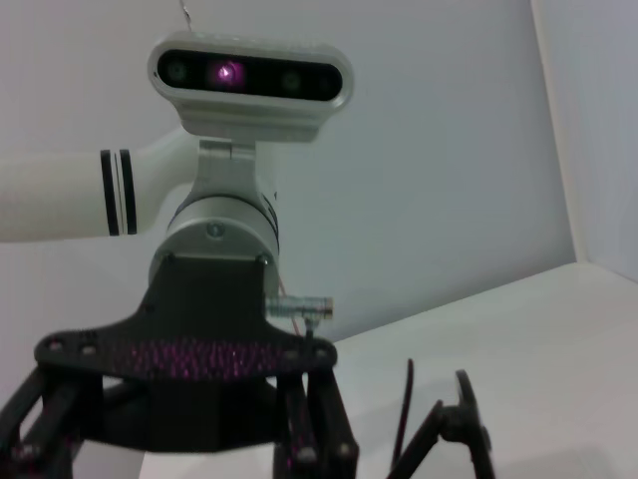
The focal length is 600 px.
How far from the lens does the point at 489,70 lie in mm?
681

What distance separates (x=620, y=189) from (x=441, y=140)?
196 mm

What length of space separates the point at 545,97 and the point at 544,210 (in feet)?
0.448

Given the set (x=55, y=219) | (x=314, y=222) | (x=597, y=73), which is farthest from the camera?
(x=314, y=222)

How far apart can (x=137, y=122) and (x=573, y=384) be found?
0.506m

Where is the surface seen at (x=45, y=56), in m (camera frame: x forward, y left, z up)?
(0.614, 0.282, 0.186)

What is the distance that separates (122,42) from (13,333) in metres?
0.356

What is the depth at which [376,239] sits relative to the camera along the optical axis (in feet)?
2.385

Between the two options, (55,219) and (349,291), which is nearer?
(55,219)

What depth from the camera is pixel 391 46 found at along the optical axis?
0.655 meters

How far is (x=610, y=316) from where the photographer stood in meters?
0.639

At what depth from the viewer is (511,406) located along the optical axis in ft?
1.789

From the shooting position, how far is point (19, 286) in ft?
2.261

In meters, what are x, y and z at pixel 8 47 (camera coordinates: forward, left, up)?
(0.607, 0.316, 0.194)

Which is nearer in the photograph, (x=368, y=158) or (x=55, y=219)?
(x=55, y=219)

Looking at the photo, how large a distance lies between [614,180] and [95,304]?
0.593 m

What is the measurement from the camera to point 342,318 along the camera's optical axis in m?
0.755

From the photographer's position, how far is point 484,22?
663mm

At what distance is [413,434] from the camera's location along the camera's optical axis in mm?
545

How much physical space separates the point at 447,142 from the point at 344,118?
0.410 ft

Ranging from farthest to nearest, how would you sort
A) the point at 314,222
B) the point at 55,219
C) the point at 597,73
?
1. the point at 314,222
2. the point at 597,73
3. the point at 55,219

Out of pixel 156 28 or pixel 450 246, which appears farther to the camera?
pixel 450 246

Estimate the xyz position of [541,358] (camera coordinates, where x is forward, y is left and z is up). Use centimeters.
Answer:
(60.1, -21.4, -11.6)
